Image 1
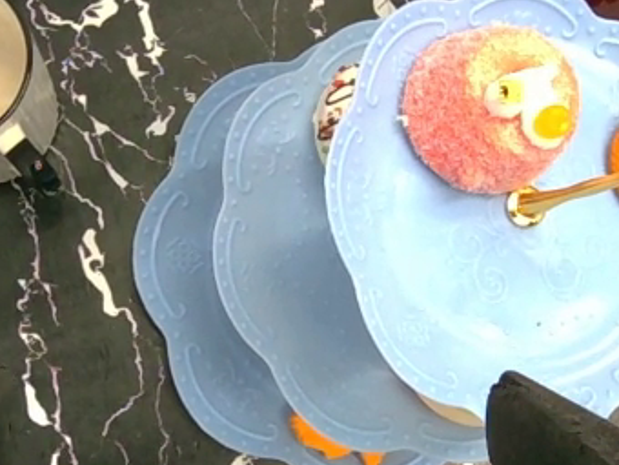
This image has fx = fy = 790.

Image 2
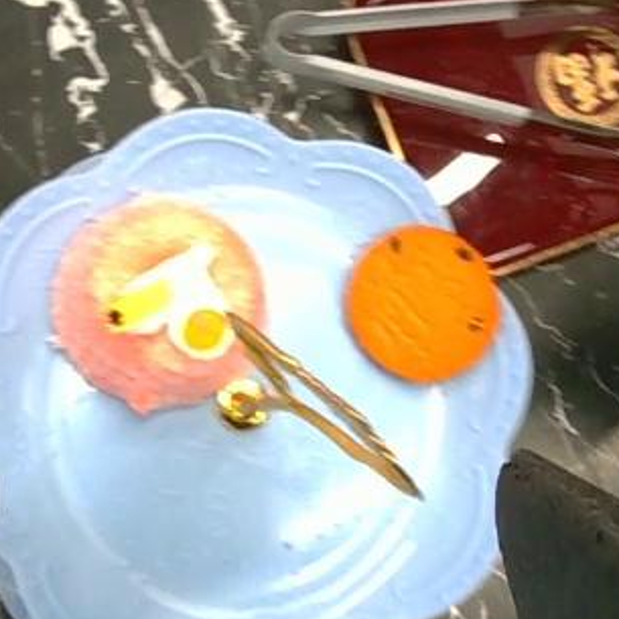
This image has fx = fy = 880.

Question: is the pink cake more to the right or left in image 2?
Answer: left

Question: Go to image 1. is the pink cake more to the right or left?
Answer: right

